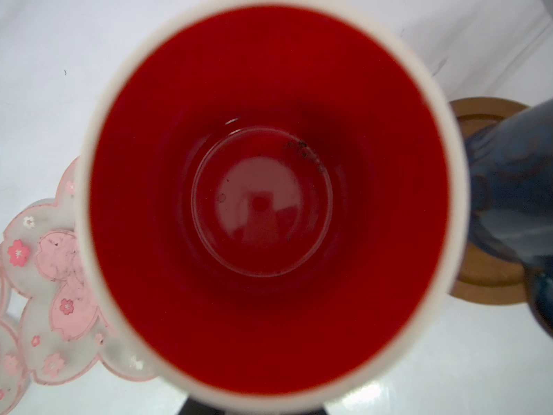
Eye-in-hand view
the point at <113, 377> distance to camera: 152 mm
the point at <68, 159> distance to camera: 159 mm
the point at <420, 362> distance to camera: 153 mm
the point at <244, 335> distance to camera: 79 mm
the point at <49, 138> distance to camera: 160 mm
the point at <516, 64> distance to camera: 158 mm
